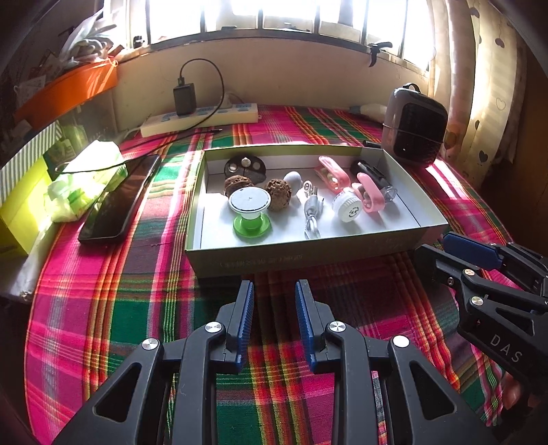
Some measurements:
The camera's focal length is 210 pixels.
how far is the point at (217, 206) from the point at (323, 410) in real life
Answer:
around 200 mm
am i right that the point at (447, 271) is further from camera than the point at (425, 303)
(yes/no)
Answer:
no
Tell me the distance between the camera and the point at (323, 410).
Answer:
around 96 mm
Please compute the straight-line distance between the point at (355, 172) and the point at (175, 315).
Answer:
around 251 mm
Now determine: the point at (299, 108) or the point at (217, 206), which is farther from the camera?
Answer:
the point at (299, 108)
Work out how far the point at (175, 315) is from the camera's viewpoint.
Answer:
around 135 mm
